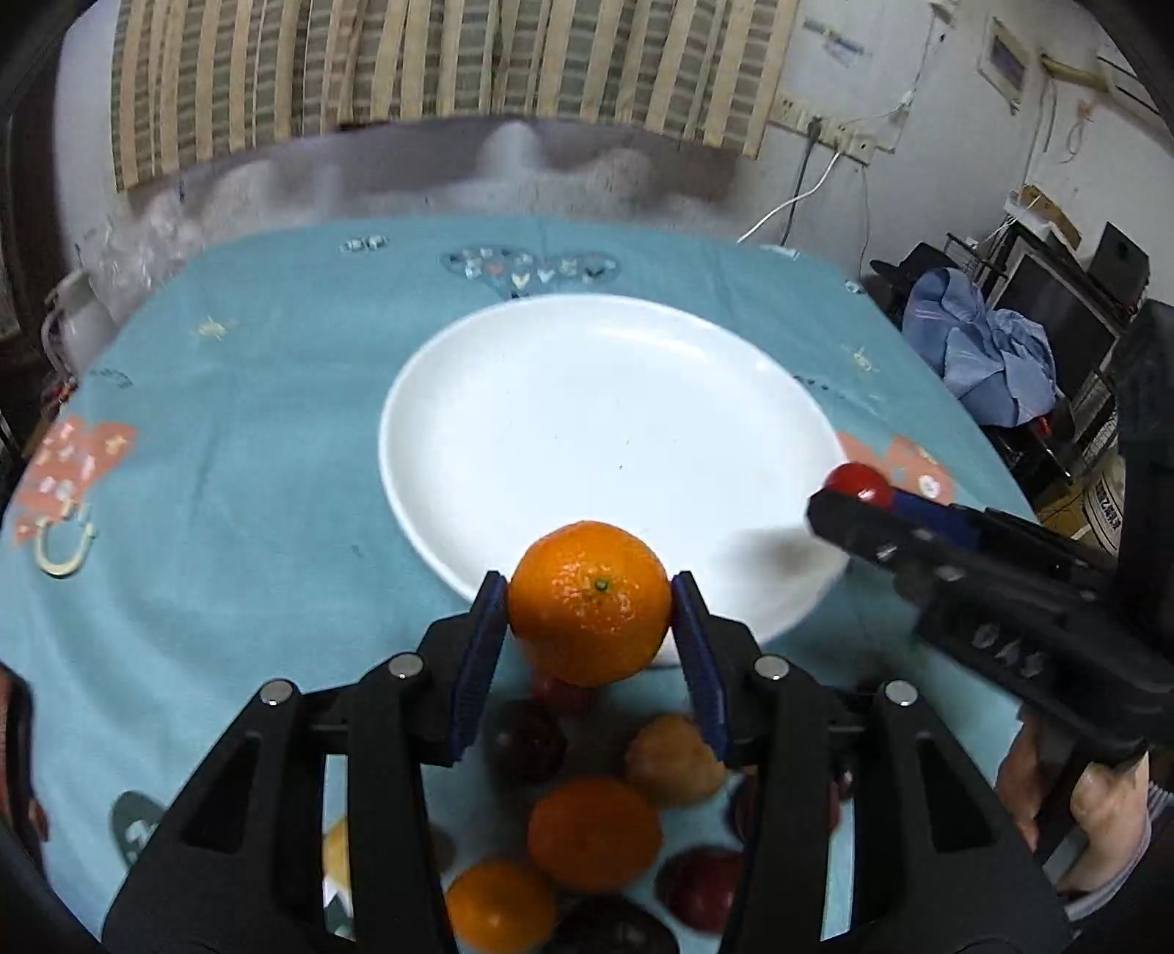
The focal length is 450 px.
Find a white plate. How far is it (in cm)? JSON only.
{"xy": [540, 415], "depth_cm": 26.1}
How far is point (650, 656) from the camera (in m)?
0.11
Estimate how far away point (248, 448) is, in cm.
21.0
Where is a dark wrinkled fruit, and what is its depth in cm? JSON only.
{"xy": [523, 737], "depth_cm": 13.0}
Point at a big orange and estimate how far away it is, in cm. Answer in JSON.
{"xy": [588, 591], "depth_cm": 10.5}
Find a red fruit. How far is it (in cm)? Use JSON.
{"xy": [862, 481], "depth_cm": 15.4}
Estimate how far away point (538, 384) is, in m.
0.28
